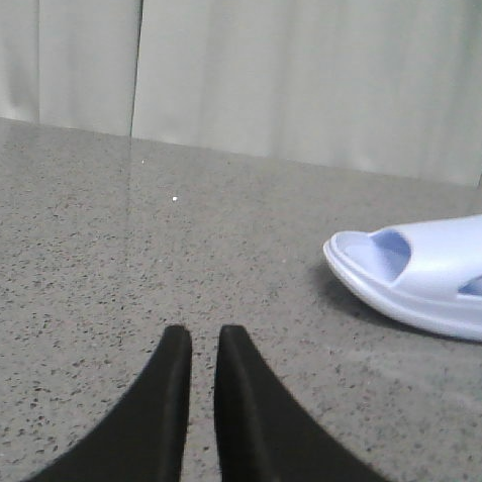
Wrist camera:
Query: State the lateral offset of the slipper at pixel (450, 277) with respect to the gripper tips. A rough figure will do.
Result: 15 centimetres right.
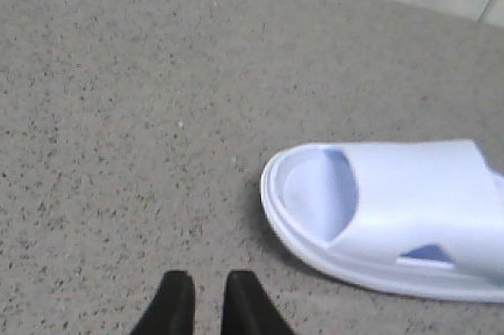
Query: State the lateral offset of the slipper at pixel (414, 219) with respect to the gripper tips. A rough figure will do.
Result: 11 centimetres right.
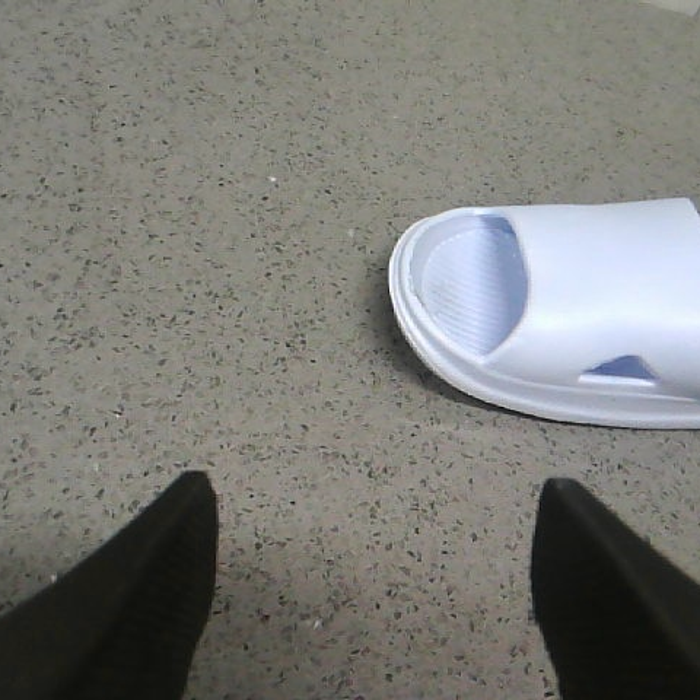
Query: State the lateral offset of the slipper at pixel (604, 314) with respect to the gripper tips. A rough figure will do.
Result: 8 centimetres right.
